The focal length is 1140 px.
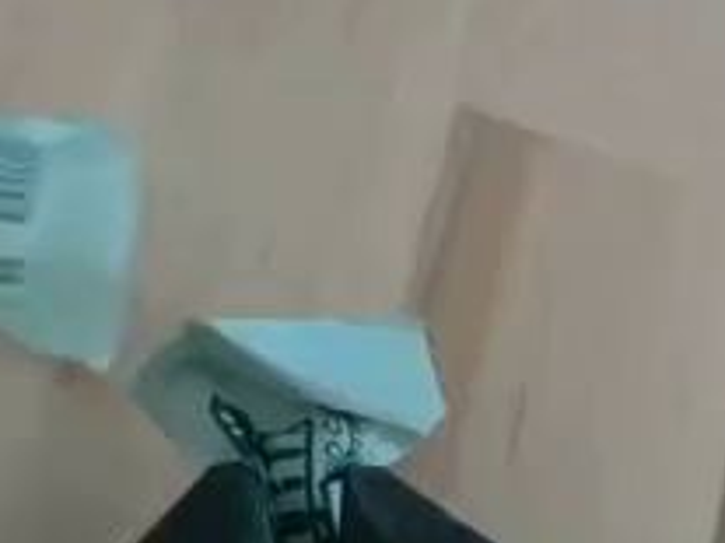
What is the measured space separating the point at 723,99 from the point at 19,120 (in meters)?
0.09

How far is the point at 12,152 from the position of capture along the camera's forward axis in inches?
4.83

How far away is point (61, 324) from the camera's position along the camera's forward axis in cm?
11.8

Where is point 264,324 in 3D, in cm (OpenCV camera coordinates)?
(-1.1, 0.6, 12.6)

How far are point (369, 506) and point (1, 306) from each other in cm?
4.6

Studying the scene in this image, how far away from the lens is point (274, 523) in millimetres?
110

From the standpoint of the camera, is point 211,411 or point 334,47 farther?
point 334,47

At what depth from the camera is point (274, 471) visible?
0.12 m

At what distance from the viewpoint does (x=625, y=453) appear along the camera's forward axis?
13.9cm

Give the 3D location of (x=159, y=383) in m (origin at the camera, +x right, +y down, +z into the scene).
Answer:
(-0.022, 0.012, 0.123)

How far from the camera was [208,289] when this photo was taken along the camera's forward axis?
0.13 metres

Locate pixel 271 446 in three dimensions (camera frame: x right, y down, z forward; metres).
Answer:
(-0.010, 0.018, 0.120)

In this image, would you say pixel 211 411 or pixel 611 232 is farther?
pixel 611 232

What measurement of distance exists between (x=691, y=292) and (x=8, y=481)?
0.280 feet

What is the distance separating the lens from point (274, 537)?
109mm

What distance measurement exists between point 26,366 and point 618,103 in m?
0.08

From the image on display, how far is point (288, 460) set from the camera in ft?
0.39

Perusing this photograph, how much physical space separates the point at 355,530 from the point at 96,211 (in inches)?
1.88

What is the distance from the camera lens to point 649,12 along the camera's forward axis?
158mm
